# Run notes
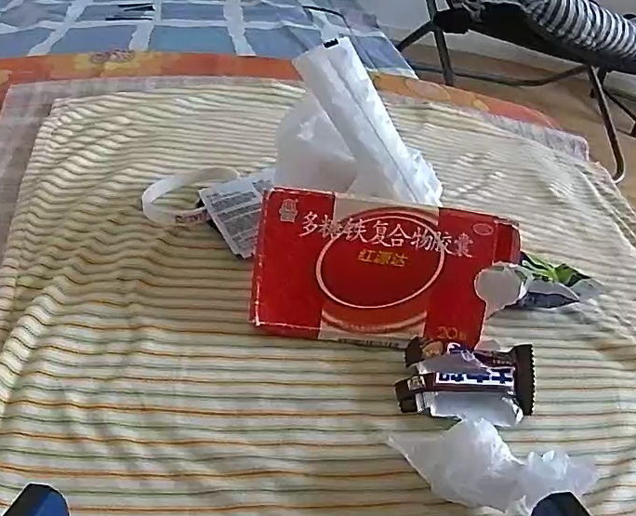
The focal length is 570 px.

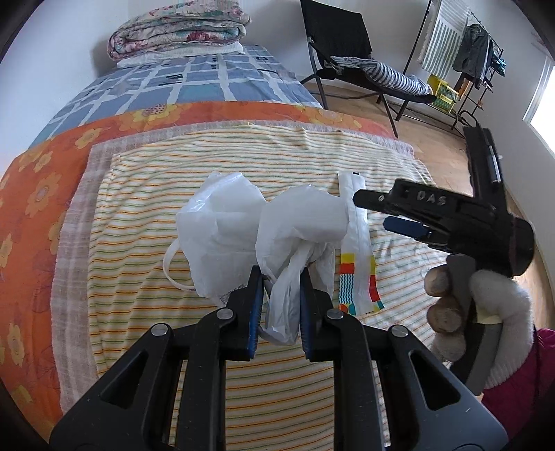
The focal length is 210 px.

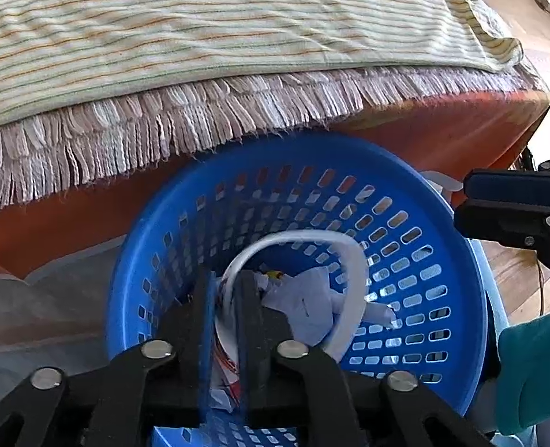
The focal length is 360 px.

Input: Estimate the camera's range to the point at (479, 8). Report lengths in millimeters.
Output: 311
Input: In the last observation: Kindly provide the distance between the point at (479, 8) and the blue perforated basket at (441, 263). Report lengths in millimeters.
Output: 301
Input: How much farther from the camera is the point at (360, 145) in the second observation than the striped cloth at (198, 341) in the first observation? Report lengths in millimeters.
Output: 54
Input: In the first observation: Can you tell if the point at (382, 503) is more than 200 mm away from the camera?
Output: Yes
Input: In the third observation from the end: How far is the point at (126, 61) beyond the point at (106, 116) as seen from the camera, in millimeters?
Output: 156
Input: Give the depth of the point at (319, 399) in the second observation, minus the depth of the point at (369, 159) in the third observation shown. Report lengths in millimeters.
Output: -119
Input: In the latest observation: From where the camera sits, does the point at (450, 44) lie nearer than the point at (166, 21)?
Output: No
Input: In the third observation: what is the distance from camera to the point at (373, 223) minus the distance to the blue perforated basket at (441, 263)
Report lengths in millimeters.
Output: 44
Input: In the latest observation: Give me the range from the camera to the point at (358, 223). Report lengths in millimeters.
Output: 318
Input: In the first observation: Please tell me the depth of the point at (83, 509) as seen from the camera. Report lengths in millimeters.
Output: 226
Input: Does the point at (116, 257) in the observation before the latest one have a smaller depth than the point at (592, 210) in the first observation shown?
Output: Yes
